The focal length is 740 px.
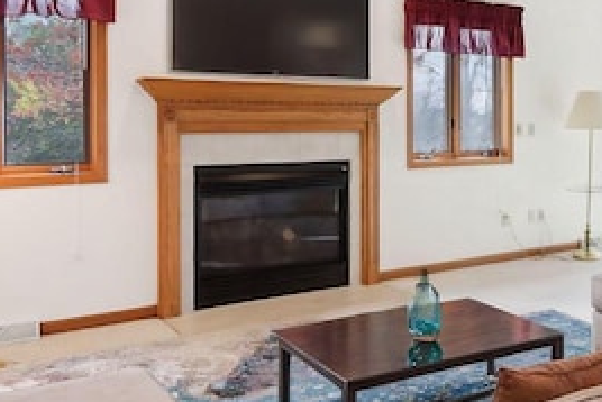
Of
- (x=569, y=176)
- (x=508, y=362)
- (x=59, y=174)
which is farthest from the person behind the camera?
(x=569, y=176)

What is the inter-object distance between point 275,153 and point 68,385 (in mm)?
2834

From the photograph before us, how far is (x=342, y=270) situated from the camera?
5.39 m

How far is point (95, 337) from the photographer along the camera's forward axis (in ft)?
14.6

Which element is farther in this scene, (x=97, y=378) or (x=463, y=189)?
(x=463, y=189)

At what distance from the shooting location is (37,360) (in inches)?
161

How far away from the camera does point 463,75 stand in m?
5.89

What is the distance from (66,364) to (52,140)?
4.19ft

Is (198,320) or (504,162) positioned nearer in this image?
(198,320)

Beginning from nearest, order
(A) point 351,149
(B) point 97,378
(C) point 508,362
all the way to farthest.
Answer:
(B) point 97,378 < (C) point 508,362 < (A) point 351,149

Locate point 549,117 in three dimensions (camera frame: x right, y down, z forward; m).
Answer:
(2.17, -0.72, 6.24)

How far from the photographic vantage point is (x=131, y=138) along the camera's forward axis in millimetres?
4646

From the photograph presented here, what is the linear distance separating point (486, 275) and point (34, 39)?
345 cm

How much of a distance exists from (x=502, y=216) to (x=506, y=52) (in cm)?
136

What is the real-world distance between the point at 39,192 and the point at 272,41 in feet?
5.42

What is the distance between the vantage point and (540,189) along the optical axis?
625cm

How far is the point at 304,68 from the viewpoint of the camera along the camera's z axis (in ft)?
16.6

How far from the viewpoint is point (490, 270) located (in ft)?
18.9

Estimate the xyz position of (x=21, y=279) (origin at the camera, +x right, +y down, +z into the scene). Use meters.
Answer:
(-1.48, 0.40, 4.45)

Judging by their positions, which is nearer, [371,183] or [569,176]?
[371,183]

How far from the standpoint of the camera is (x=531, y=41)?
6046 millimetres

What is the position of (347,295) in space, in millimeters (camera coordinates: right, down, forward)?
(334, 624, 5162)

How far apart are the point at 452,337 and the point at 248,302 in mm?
2233
